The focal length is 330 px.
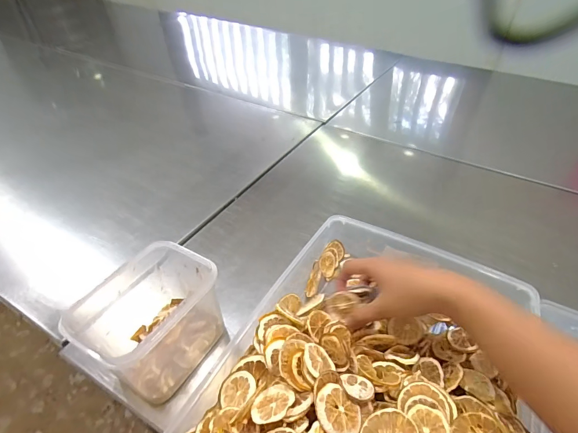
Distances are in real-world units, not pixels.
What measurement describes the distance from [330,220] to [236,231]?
0.569 feet

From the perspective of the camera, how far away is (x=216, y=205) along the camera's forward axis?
0.622 m

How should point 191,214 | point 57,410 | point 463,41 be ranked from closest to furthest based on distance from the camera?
point 191,214 < point 57,410 < point 463,41

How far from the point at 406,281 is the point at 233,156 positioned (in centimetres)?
49.4

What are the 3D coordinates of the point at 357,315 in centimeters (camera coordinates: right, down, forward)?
(7.6, 11.0, 36.0)

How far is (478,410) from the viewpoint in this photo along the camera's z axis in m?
0.276

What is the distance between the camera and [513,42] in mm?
1934

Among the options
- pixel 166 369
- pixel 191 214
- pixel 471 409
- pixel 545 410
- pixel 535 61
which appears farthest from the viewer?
pixel 535 61

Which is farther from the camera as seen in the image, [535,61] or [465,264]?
[535,61]

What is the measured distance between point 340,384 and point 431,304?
113 mm

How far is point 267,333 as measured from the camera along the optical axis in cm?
35.4

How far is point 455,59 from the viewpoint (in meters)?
2.200

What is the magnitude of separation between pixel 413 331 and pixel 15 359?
1336mm

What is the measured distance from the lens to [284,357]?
30.5 centimetres

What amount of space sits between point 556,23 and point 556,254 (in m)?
1.847

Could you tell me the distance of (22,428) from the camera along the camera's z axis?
1.016 m

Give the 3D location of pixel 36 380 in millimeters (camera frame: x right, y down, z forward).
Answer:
(-776, 508, 1102)

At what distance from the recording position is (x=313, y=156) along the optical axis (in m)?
0.721

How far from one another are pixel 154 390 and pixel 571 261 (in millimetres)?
646

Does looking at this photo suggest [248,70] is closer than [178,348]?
No

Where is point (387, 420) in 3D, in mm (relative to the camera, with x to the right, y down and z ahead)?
(81, 168, 266)

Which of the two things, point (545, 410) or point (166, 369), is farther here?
point (166, 369)

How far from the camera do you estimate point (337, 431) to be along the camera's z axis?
0.261m
